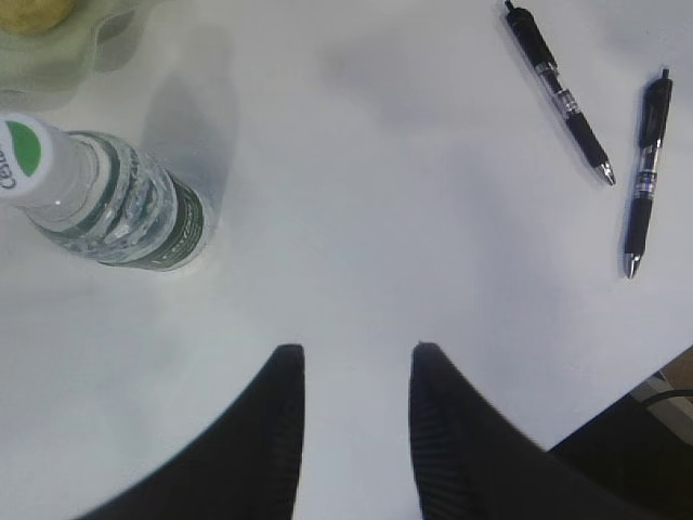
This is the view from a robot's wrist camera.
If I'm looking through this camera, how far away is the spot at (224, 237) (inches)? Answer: About 14.4 inches
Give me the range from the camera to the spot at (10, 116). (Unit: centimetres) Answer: About 19.3 centimetres
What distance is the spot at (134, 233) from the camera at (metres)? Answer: About 0.258 metres
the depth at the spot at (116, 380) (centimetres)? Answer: About 35.6 centimetres
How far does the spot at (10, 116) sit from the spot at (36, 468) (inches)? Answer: About 10.3 inches
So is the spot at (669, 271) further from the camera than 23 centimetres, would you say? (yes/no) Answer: Yes
